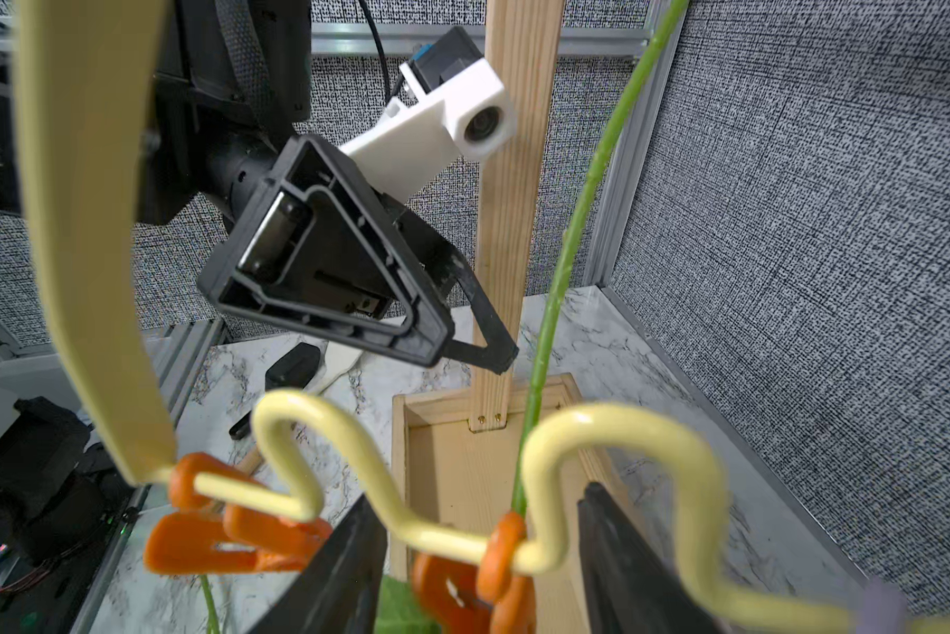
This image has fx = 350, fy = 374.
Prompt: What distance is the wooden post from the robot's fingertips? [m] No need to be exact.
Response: 0.26

